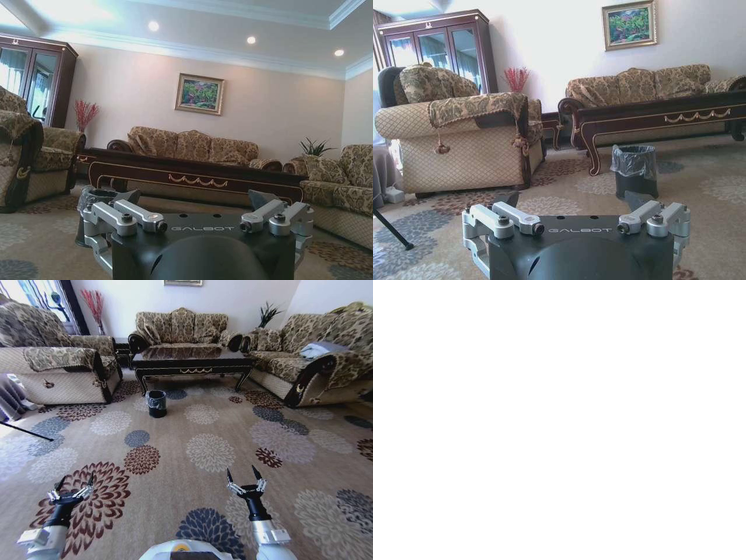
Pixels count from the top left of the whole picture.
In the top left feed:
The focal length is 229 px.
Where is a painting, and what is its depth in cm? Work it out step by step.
Location: (199, 93)
Edges: (177, 91), (222, 97)
Apparent span = sqrt((222 - 177)^2 + (97 - 91)^2) = 45 px
True span: about 77.6 cm
Distance from the camera = focal length * true span / apparent span = 229 * 77.6 / 45 = 394.9 cm
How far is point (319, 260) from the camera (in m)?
1.385
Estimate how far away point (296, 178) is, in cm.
177.2
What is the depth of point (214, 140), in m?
3.636
